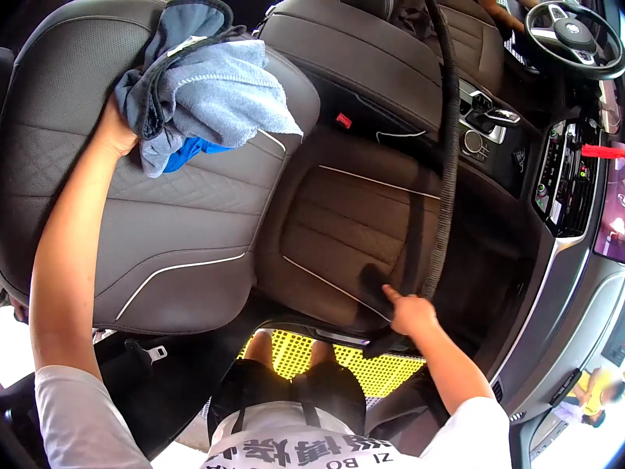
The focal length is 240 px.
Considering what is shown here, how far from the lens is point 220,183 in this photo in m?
0.44

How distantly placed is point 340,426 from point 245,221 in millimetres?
523

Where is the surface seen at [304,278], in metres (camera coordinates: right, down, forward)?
(-0.022, 0.124, 0.675)

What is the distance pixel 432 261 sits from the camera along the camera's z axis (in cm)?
50.1

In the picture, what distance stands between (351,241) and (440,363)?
0.39m

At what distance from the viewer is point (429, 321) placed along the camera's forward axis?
0.40 m

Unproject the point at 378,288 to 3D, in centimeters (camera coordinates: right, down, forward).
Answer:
(18.1, 14.9, 64.3)

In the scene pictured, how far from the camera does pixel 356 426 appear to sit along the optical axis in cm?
75.8

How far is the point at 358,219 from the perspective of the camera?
0.63 m

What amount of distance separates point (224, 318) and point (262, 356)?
494 mm

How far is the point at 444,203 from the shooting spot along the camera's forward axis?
0.47 m

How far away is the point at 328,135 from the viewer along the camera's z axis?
24.11 inches

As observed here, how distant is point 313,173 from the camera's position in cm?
64.3

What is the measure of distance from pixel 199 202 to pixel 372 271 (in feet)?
1.53

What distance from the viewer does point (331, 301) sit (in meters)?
0.66

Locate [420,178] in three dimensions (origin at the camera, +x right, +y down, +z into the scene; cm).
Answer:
(27.9, -14.3, 57.0)
